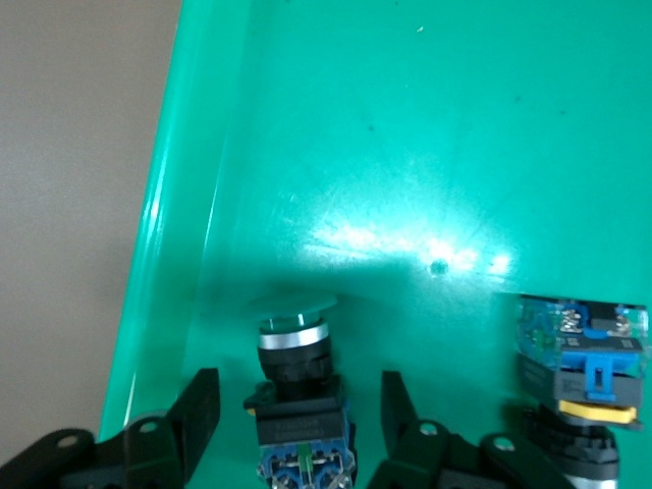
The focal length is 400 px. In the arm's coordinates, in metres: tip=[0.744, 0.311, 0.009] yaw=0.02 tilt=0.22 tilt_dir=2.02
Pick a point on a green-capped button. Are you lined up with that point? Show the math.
Green-capped button: pixel (294, 350)
Going straight down, the gripper lands at: (302, 389)
Offset right in the picture ≈ -0.001 m
Offset up in the picture ≈ 0.020 m
Picture right, in the arm's axes = (cos(yaw), sin(yaw)) = (cos(0.02), sin(0.02)) = (1.000, 0.020)
Picture up, in the arm's axes = (-sin(yaw), cos(yaw)) = (-0.020, 1.000)
Move = offset right * picture right + offset up * picture up = -0.001 * (1.000, 0.020) + 0.020 * (-0.020, 1.000) = (-0.001, 0.020) m
New position = tip + move = (0.744, 0.311) + (-0.001, 0.020) = (0.743, 0.331) m
Distance to move = sqrt((-0.001)^2 + 0.020^2) = 0.02002 m
Lined up (within 0.02 m)? 0.02002 >= 0.02, so no
